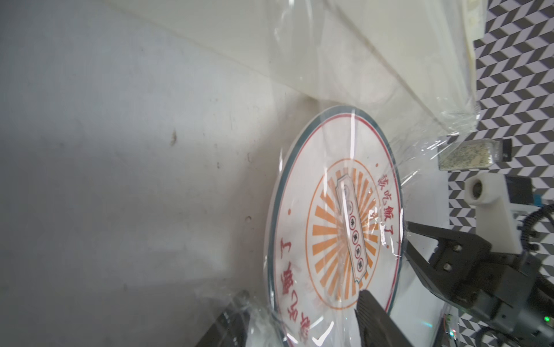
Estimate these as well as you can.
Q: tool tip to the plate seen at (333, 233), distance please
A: The separation between the fingertips and the plate measures 6.6 cm.
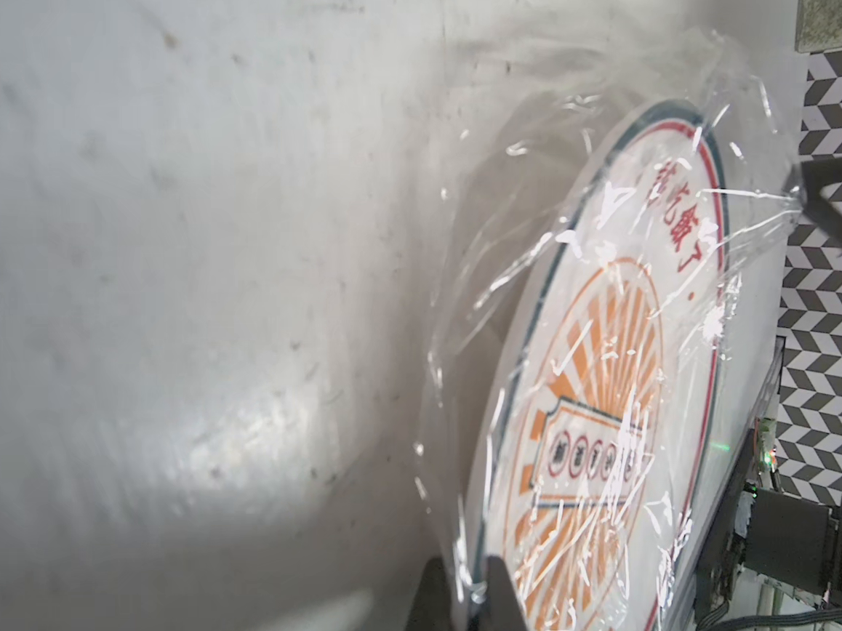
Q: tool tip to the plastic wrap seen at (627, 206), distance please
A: The separation between the fingertips and the plastic wrap measures 9.2 cm.
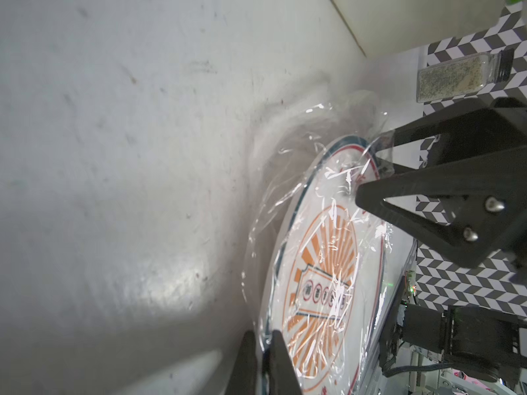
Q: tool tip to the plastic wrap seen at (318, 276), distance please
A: The separation between the fingertips and the plastic wrap seen at (318, 276) measures 6.9 cm.
